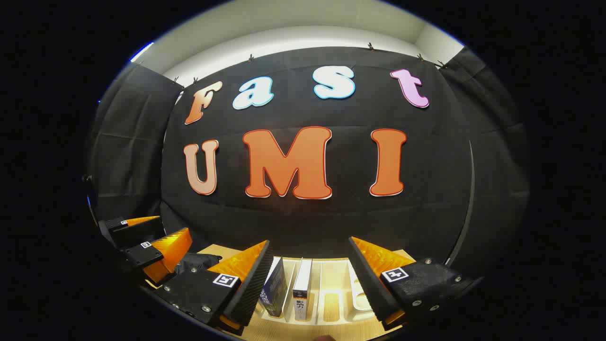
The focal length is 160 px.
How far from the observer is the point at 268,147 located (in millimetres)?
576

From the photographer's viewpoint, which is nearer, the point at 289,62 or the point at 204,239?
the point at 289,62

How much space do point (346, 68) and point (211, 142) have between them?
76.2 cm

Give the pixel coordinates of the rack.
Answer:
(331, 303)

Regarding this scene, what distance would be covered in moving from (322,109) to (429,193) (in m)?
0.67

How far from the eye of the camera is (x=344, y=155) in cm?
55.9

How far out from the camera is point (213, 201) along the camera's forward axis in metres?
0.65

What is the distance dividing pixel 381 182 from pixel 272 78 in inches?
28.29

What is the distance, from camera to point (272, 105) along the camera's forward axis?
0.58 metres

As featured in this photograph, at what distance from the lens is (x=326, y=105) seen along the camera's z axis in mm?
560

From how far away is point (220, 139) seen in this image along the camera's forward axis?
60.5cm

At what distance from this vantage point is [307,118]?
56.7 centimetres

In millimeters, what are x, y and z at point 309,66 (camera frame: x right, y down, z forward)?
(29, -589, 560)

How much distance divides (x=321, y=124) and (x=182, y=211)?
3.170 feet

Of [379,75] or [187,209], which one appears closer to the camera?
[379,75]

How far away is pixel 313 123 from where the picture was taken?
566 millimetres

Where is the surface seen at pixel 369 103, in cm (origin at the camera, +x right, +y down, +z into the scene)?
(28.1, -34.6, 54.6)
